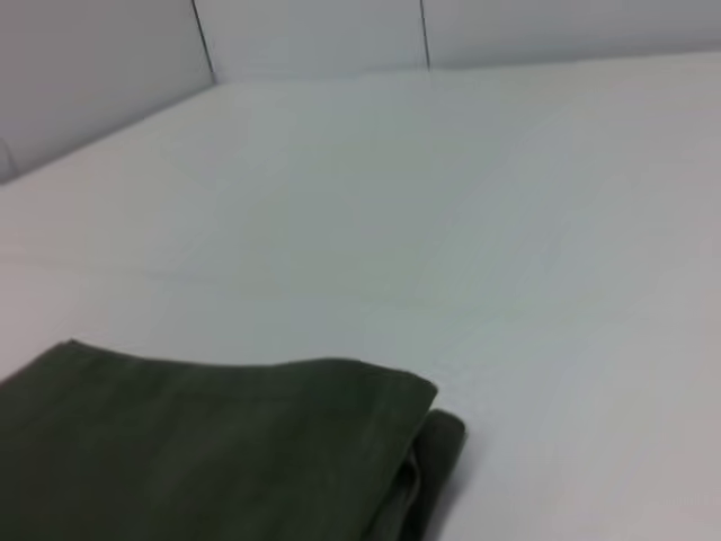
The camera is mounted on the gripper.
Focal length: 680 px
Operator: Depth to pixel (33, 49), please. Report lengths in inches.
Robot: 34.9in
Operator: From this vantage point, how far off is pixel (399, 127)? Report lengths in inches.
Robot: 30.1in
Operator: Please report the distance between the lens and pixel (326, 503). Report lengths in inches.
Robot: 10.6in
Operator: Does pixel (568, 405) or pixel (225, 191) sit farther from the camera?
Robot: pixel (225, 191)
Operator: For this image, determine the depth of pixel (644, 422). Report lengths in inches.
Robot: 11.4in
